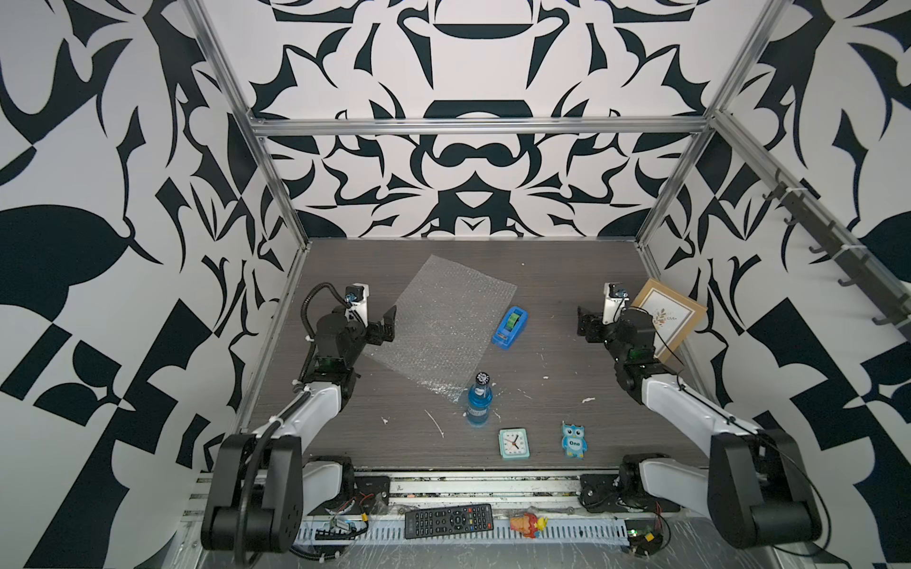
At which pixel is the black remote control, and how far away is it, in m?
(474, 518), 0.719 m
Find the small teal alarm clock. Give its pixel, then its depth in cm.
(514, 444), 80.2 cm
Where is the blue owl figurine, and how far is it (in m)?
(575, 444), 0.810 m
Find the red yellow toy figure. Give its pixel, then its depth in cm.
(532, 527), 69.1 cm
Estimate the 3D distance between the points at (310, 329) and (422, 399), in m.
0.373
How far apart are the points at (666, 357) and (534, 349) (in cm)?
33.0
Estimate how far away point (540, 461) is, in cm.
80.5
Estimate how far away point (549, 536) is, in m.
0.714
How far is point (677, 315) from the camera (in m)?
0.892
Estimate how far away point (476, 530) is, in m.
0.712
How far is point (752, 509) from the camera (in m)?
0.419
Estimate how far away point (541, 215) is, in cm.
119.9
